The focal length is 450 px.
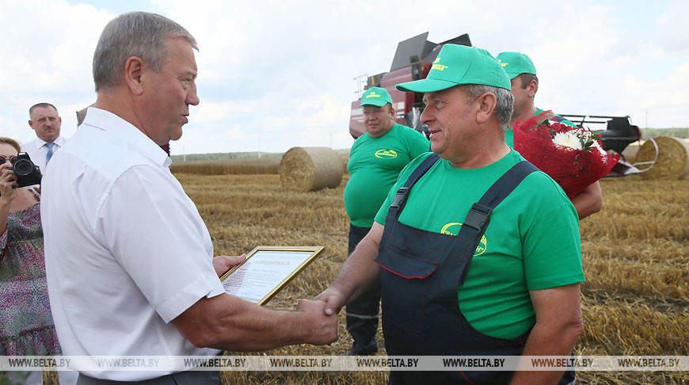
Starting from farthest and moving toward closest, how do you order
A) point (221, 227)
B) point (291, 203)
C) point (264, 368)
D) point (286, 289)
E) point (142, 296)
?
point (291, 203) > point (221, 227) > point (286, 289) > point (264, 368) > point (142, 296)

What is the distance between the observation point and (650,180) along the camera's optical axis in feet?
53.6

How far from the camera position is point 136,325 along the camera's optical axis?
1.58 meters

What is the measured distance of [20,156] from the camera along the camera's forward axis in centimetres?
286

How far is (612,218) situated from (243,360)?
7683mm

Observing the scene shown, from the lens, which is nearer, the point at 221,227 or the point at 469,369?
the point at 469,369

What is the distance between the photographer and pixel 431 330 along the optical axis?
190 cm

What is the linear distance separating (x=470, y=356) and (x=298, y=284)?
4016mm

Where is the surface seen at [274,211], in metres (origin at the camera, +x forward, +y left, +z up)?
(10.84, 1.69, -0.47)

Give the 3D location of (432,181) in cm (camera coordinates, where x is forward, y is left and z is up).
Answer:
(219, -43, 5)

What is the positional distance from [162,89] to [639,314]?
458cm

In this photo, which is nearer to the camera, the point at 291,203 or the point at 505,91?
the point at 505,91

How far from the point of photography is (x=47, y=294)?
297cm

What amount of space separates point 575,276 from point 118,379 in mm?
1730

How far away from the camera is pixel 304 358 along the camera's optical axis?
3.97m

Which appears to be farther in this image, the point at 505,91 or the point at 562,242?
the point at 505,91

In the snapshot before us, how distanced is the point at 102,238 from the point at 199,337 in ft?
1.54

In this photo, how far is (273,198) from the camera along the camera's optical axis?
13.3 m

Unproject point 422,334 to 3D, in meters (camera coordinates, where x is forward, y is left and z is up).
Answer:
(1.93, -0.34, -0.61)

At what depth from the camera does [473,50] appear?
80.9 inches

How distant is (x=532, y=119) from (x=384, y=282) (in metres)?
1.45

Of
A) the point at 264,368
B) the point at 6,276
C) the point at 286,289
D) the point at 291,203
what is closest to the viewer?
the point at 6,276

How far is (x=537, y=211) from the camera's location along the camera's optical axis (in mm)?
1788
